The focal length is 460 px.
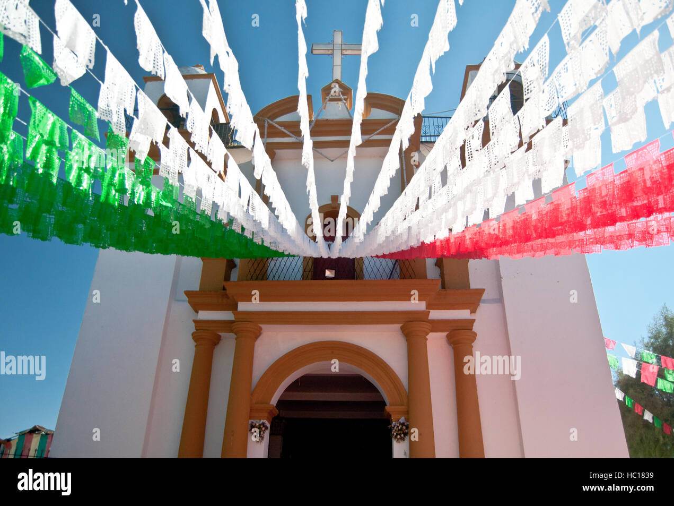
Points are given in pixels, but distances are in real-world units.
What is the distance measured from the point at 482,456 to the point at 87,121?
6423 mm

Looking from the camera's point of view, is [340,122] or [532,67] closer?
[532,67]

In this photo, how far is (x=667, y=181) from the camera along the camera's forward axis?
7.22 ft

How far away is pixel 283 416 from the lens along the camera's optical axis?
34.1ft

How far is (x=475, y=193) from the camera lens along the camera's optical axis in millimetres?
3554

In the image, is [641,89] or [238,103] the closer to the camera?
[641,89]

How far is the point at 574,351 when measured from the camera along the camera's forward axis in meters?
7.17

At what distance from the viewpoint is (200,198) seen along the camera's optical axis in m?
4.11

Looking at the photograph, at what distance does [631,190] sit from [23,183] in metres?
3.41

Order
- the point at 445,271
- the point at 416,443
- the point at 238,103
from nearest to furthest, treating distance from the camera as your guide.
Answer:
1. the point at 238,103
2. the point at 416,443
3. the point at 445,271

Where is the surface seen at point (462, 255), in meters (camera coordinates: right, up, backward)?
(1.50, -0.03, -5.50)

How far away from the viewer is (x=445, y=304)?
24.6 feet

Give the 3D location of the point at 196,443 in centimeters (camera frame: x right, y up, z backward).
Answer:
(-213, -288, -692)

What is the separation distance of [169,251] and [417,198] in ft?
8.22

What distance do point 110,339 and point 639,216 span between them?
7.87 metres

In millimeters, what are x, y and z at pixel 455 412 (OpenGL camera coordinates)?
(1802, -2426, -6970)

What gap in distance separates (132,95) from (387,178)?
7.52 feet

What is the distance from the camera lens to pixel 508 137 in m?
2.87

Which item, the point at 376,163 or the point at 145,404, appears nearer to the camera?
the point at 145,404

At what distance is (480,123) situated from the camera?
3.01 meters

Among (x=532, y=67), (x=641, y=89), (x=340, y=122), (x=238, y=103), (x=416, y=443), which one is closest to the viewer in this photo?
(x=641, y=89)

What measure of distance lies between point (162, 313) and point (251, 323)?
1806 mm

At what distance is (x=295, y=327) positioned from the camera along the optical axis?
7537 mm
